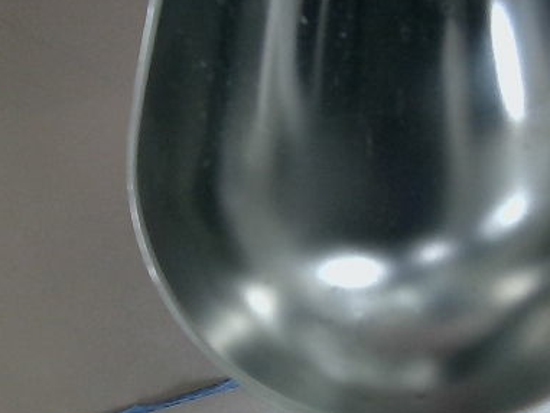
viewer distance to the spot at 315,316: 6 inches
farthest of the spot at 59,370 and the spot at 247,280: the spot at 59,370
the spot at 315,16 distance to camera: 6 inches
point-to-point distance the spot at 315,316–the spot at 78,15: 8 inches
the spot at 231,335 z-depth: 5 inches
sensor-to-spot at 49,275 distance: 14 inches
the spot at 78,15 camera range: 12 inches
